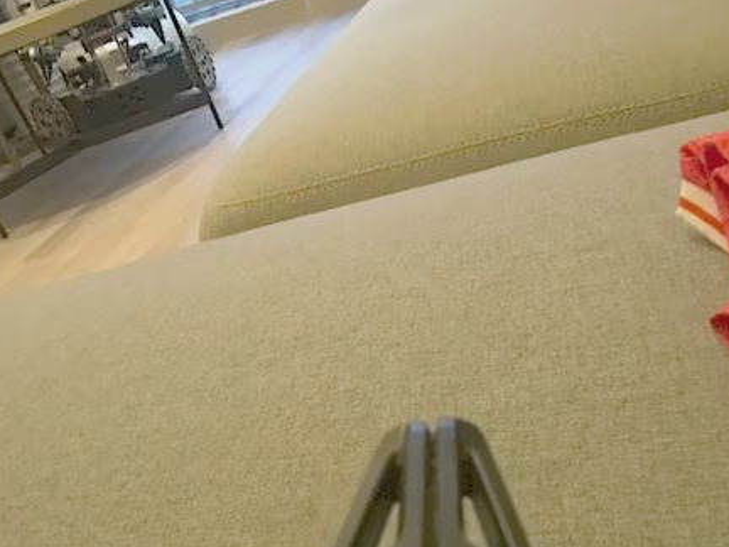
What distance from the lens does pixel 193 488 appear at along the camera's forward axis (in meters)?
0.30

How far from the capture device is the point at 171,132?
2.81 meters

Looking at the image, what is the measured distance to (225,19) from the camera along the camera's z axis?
413.4cm

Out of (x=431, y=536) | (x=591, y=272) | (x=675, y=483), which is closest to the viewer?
(x=431, y=536)

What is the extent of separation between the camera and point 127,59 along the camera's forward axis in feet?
10.56

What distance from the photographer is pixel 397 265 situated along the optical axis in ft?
1.31

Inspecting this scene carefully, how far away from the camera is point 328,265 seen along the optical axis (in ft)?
1.42

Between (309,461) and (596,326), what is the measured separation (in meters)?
0.11

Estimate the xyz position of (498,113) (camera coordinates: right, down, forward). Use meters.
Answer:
(0.111, -0.130, 0.699)

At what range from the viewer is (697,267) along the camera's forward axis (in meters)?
0.31

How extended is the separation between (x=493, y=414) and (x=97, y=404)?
0.644 ft

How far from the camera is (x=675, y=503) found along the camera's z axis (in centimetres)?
21.9

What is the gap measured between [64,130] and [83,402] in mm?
2884

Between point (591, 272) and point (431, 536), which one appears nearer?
point (431, 536)

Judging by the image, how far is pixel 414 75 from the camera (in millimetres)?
823

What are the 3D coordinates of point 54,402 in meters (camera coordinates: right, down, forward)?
(-0.147, 0.062, 0.401)

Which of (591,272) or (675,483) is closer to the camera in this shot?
(675,483)

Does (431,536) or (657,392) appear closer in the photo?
(431,536)

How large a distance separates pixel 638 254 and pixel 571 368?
0.07 meters

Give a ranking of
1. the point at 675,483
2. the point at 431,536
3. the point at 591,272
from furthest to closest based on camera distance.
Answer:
the point at 591,272 → the point at 675,483 → the point at 431,536

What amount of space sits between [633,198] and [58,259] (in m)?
1.81

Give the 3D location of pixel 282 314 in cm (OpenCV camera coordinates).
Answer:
(-3.8, 2.0, 39.4)

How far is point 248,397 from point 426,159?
0.40 m
